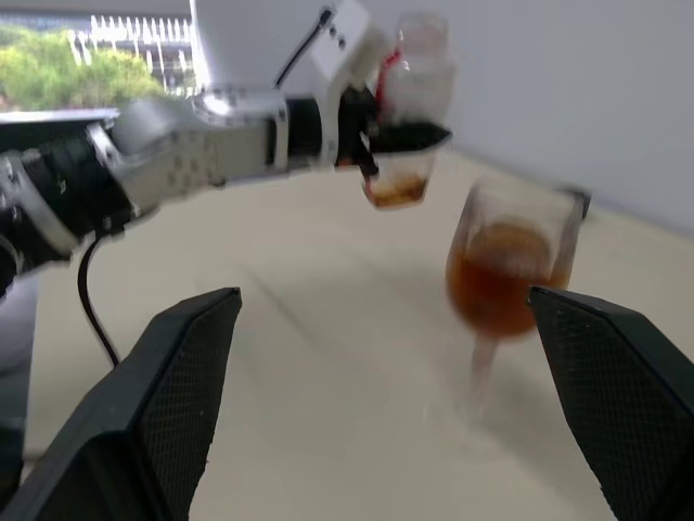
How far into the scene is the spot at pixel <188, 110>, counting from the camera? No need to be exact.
282 mm.
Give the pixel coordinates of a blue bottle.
The camera can't see the blue bottle from here.
